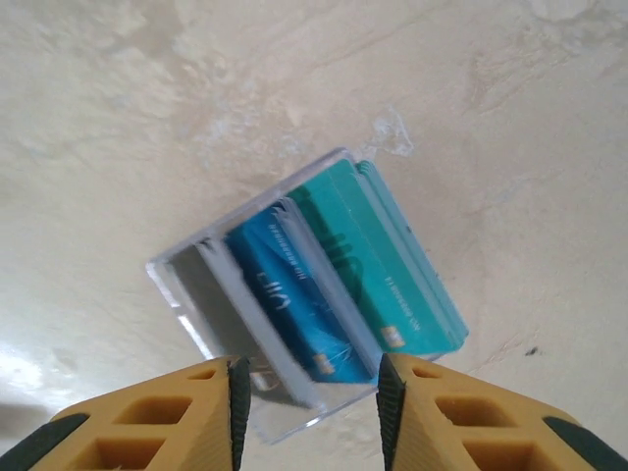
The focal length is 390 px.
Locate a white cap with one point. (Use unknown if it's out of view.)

unknown

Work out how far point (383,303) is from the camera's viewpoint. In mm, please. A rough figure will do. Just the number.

172

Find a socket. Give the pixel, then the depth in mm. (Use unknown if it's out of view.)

unknown

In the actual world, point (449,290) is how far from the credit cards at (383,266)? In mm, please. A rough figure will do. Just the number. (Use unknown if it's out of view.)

94

